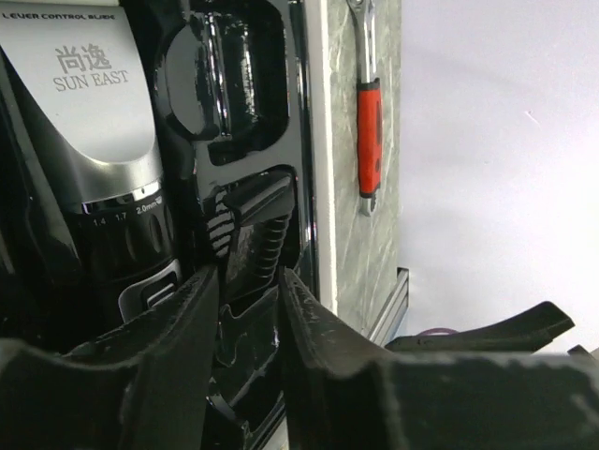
Do you know how far the fingertips are from the red-handled adjustable wrench at (x=362, y=23)? (Unit: millimetres) Just the number.
Answer:
275
